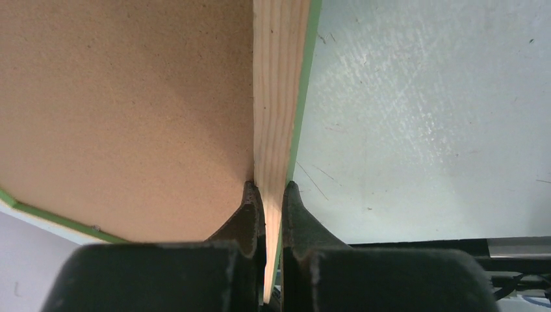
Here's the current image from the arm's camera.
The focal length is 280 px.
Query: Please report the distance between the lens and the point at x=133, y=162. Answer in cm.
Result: Roughly 17.5cm.
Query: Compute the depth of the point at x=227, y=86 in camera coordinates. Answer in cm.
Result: 11.2cm, roughly.
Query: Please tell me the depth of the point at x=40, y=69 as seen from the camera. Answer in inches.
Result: It's about 5.3in away.
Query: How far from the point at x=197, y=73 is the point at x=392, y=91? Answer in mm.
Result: Roughly 99mm.
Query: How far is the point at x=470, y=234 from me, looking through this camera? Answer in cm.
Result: Roughly 24.4cm.
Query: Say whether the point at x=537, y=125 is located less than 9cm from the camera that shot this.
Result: no
